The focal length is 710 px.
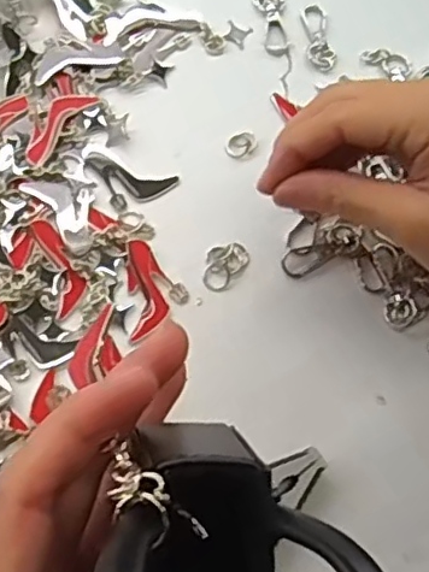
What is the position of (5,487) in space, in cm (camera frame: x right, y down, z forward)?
(-5.2, 4.9, 17.6)

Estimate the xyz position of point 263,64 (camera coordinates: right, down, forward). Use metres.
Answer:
(0.026, -0.117, 0.367)

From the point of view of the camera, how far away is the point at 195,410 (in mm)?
312

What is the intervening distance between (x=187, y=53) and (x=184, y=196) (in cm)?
8.3

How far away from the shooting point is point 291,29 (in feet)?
1.227

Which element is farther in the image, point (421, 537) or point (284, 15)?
point (284, 15)

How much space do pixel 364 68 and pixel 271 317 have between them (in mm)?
147

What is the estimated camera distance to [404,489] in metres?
0.310

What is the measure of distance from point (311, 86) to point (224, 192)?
7.7 centimetres

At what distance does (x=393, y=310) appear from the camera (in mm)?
329

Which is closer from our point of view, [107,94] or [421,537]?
[421,537]

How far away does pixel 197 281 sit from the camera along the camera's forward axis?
327 millimetres

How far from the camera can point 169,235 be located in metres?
0.333

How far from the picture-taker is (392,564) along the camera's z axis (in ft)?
0.984

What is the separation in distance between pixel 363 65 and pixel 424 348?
152 mm

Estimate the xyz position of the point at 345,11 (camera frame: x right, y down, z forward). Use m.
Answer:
(0.073, -0.154, 0.389)

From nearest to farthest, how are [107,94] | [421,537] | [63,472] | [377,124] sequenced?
1. [63,472]
2. [377,124]
3. [421,537]
4. [107,94]

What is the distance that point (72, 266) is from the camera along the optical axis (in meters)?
0.319

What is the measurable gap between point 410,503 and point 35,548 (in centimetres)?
18.4

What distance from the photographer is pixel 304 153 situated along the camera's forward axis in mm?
275

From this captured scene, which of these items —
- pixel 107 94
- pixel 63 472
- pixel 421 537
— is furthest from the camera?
pixel 107 94

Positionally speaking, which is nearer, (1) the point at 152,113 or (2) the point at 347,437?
(2) the point at 347,437

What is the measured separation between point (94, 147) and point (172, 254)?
6.7 centimetres
